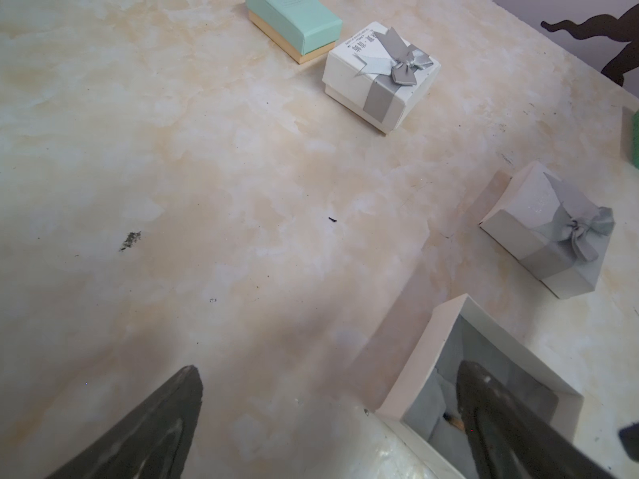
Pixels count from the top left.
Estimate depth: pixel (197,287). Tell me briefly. Looks like 154 mm.
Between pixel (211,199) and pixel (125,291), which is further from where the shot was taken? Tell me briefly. That would be pixel (211,199).
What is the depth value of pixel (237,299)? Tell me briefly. 155 mm.
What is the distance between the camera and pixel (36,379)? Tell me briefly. Close to 126 mm.
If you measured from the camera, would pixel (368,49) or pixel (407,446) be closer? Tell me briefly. Pixel (407,446), by the look of it.
